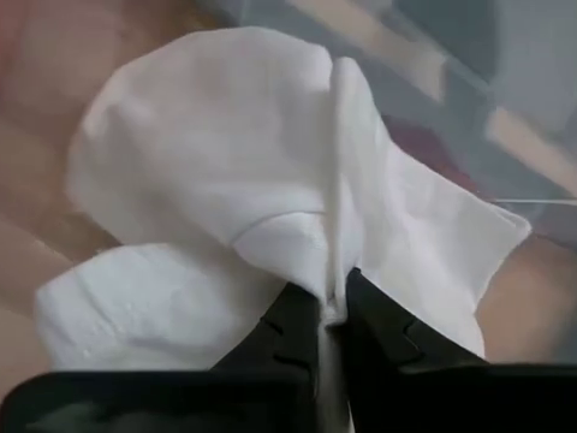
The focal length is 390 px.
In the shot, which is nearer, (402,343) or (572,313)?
(402,343)

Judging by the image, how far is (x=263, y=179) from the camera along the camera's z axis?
117 millimetres

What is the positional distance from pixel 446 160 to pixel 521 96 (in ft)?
0.178

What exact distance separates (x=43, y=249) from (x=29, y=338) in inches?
1.96

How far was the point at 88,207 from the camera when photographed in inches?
7.53

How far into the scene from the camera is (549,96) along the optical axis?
214 millimetres

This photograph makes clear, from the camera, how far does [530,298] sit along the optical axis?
233mm

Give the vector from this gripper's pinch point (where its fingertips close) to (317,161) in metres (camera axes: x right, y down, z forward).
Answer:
(-0.003, -0.035, 0.005)

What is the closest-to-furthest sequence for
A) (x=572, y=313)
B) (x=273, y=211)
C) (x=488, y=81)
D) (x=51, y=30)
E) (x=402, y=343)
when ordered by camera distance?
(x=402, y=343)
(x=273, y=211)
(x=51, y=30)
(x=488, y=81)
(x=572, y=313)

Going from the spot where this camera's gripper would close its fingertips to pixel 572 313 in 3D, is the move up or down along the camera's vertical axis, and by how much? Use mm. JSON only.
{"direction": "down", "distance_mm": 41}

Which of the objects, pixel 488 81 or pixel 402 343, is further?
pixel 488 81

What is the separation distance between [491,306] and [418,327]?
19.1 cm

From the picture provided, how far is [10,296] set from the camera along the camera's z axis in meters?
0.202

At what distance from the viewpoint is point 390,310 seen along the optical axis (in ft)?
0.254

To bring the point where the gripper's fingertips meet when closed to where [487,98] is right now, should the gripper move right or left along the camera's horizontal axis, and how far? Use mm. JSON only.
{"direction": "right", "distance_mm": 97}

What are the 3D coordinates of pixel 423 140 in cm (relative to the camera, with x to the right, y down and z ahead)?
(7.4, -4.2, 21.1)

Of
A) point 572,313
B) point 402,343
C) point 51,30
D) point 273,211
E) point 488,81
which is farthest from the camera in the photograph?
point 572,313

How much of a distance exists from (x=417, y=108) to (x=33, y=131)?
196mm

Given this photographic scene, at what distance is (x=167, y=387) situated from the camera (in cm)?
3.4

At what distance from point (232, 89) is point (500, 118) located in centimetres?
15.5

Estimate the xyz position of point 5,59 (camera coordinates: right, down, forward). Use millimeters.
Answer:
(-133, -74, 182)

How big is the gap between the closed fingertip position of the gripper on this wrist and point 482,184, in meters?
0.149

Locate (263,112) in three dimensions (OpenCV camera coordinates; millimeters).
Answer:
(-8, -35, 130)

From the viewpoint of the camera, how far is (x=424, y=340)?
6.5 cm

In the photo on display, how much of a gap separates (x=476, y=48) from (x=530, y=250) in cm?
12.0

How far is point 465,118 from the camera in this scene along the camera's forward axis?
0.210m

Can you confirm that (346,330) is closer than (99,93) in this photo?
Yes
